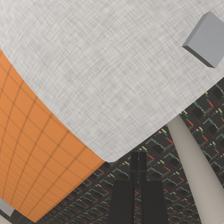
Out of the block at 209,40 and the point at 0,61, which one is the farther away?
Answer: point at 0,61
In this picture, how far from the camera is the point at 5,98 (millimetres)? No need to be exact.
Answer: 175
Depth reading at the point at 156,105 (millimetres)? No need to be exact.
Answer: 146
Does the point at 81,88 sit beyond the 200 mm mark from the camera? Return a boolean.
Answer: false
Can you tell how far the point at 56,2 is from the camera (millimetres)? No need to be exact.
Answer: 124
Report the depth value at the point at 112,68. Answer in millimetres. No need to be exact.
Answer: 140
